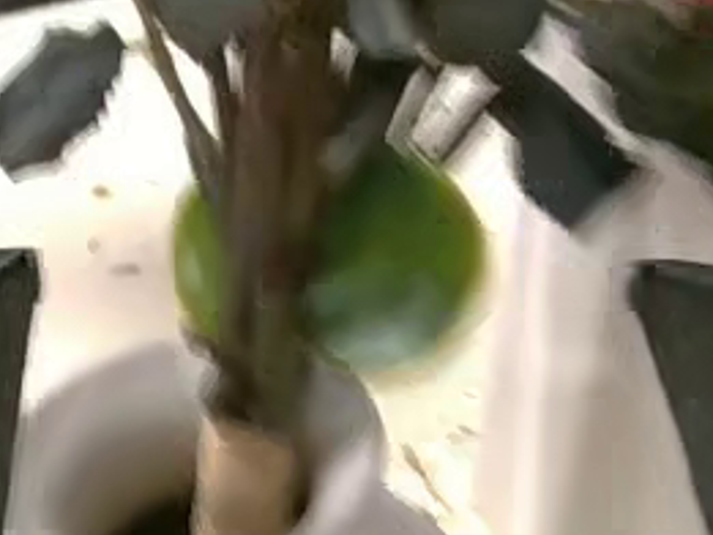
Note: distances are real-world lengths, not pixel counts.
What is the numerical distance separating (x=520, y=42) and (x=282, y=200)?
0.114ft

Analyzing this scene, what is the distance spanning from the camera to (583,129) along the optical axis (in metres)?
0.13

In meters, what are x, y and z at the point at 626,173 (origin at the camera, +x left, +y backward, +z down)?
(-0.031, -0.129, -0.011)

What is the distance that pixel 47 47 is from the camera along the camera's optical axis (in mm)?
148

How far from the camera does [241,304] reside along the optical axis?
132 mm

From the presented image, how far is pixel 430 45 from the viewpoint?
0.10 m

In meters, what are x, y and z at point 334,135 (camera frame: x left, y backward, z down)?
(0.002, -0.113, -0.014)

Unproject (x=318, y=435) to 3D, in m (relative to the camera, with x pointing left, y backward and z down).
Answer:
(0.005, -0.139, 0.021)

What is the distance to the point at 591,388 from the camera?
25.1cm

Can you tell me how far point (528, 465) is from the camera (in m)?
0.28

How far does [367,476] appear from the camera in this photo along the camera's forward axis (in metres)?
0.13

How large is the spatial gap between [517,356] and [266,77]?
17.6 centimetres

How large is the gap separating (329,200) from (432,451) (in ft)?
0.78

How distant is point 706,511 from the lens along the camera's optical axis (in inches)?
4.03

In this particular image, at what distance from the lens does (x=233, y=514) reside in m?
0.14
